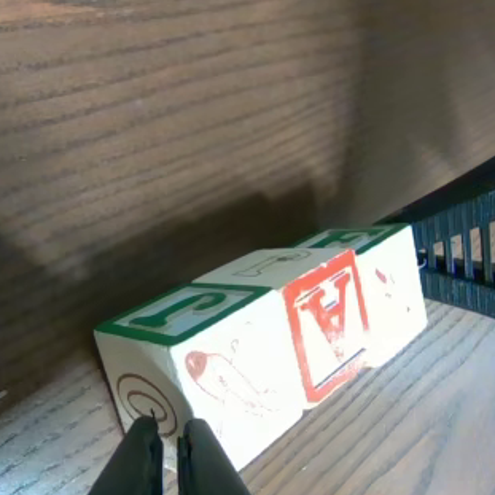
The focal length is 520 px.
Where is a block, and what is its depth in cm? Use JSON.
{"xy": [196, 350], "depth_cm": 9.6}
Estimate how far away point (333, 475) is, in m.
0.173
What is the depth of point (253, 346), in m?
0.105
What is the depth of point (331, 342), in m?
0.120
